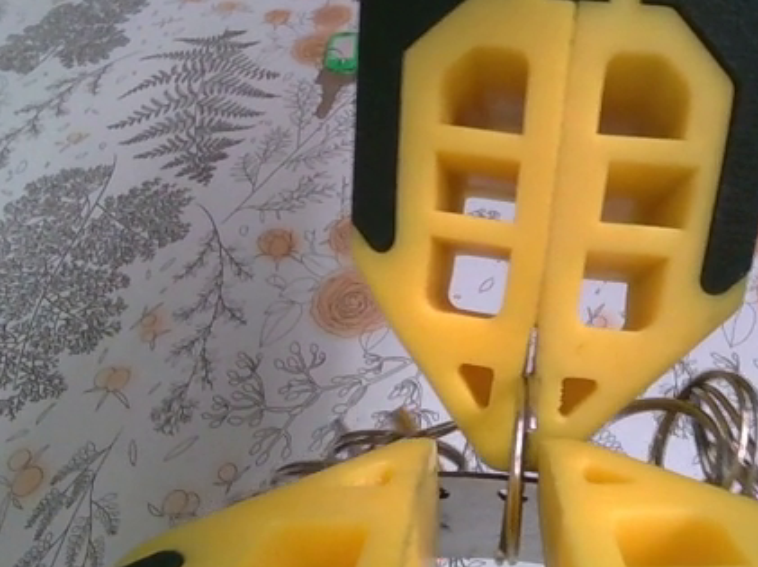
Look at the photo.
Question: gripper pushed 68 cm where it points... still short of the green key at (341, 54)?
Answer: No

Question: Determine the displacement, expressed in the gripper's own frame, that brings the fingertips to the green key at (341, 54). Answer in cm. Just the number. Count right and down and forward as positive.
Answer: [-9.3, 3.5, 38.8]

